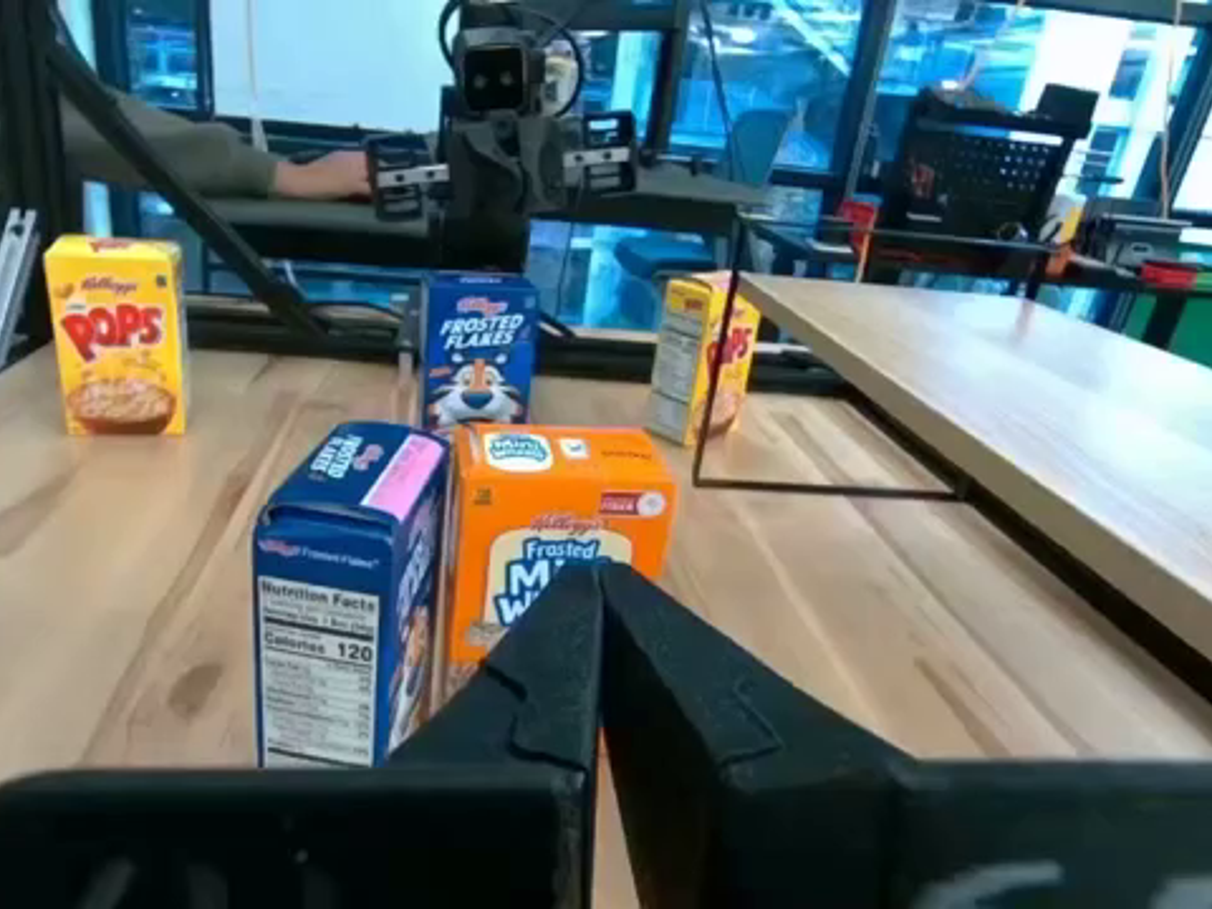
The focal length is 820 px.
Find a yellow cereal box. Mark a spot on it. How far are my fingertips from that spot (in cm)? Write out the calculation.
Where the fingertips would meet: at (605, 597), depth ≈ 10.9 cm
Yellow cereal box: at (114, 276), depth ≈ 50.0 cm
Ahead = object depth - fingertip depth = 50.0 - 10.9 = 39.1 cm
Right of the fingertips ≈ -26.4 cm
Down from the fingertips ≈ -13.0 cm
Distance = √(ahead² + right² + down²) = √(39.1² + (-26.4)² + (-13.0)²) = 48.9 cm
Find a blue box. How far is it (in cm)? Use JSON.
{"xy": [349, 521], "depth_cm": 22.8}
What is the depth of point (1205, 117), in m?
3.543
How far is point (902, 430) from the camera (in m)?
0.723
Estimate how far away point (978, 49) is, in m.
3.411
